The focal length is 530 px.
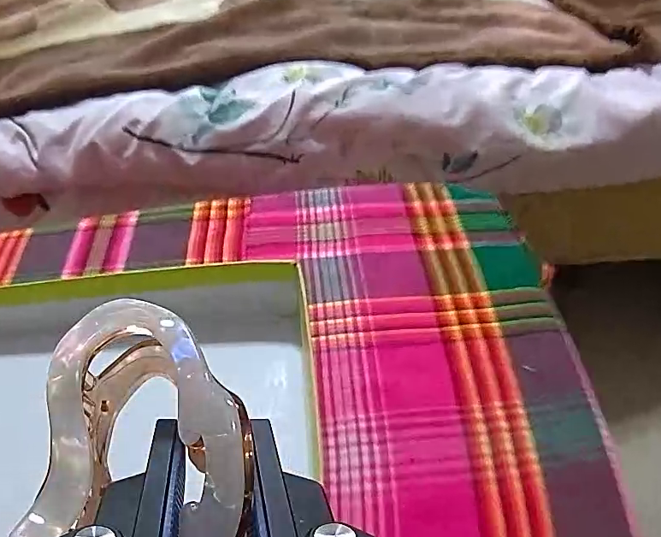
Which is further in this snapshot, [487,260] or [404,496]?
[487,260]

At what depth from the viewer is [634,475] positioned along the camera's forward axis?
68.6 centimetres

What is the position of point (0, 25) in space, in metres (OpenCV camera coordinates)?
(-0.558, -0.456, 0.733)

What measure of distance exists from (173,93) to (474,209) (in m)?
0.414

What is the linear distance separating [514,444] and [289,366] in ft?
0.349

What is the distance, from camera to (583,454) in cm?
20.1

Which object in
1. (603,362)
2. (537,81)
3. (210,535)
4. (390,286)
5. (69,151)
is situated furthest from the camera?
(603,362)

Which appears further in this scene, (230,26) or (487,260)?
(230,26)

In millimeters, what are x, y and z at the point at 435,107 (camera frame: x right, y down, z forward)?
(119, -173, 547)

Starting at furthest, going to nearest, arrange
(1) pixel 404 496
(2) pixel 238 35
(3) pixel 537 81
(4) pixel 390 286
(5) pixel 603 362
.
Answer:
1. (5) pixel 603 362
2. (2) pixel 238 35
3. (3) pixel 537 81
4. (4) pixel 390 286
5. (1) pixel 404 496

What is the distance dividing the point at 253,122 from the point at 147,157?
0.121 m

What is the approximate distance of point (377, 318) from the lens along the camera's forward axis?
25.6cm

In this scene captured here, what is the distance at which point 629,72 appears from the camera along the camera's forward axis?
0.637m

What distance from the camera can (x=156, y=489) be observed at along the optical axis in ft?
0.275

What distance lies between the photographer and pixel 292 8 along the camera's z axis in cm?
78.5

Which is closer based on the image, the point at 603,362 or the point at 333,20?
the point at 333,20

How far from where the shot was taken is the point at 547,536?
176mm

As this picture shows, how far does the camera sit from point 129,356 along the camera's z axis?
11.7 cm

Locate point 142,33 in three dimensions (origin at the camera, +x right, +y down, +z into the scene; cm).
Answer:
(-27.7, -37.7, 73.3)

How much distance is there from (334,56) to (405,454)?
54.4 centimetres

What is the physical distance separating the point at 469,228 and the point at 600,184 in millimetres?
413

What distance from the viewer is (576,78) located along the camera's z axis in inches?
24.04

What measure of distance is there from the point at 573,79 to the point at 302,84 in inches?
14.23
